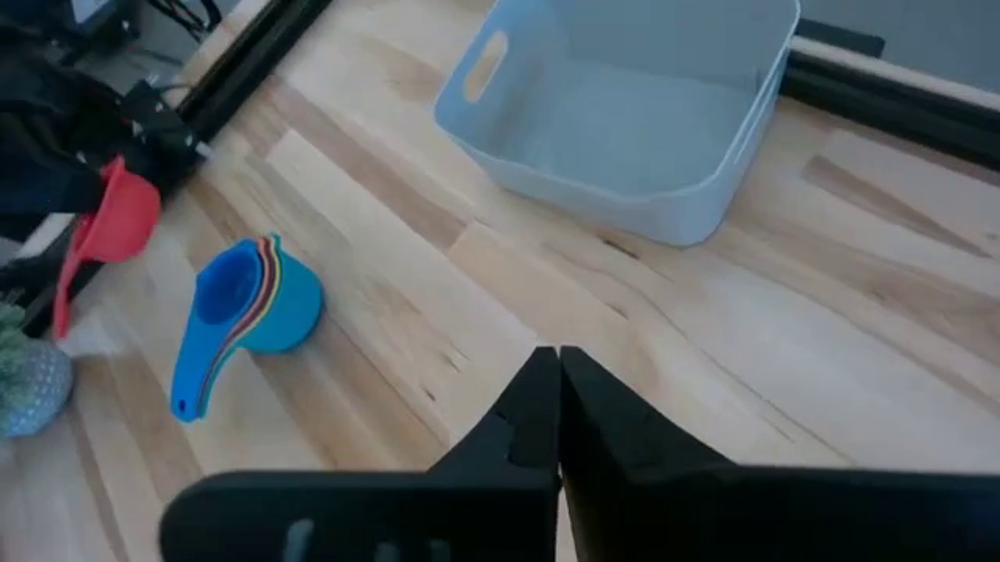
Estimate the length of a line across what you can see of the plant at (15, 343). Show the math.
Physical size ≈ 9.8 cm
Edge pixels: (15, 306), (15, 409)
Apparent size = 409 - 306 = 103 px
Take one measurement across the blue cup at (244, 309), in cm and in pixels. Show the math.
Physical size ≈ 11.4 cm
Edge pixels: (177, 361), (302, 266)
Apparent size = √((302 - 177)² + (361 - 266)²) = 157 px
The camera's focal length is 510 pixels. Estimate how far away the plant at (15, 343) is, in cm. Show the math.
Depth = focal length × physical size / apparent size = 510 × 9.8 / 103 = 48.5 cm
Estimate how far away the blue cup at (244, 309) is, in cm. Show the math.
Depth = focal length × physical size / apparent size = 510 × 11.4 / 157 = 37.0 cm
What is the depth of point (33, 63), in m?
0.463
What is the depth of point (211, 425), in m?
0.428
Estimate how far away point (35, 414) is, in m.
0.481
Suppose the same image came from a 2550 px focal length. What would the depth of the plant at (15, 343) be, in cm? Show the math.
Depth = focal length × physical size / apparent size = 2550 × 9.8 / 103 = 242.6 cm
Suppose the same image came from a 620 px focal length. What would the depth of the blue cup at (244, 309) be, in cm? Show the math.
Depth = focal length × physical size / apparent size = 620 × 11.4 / 157 = 45.0 cm
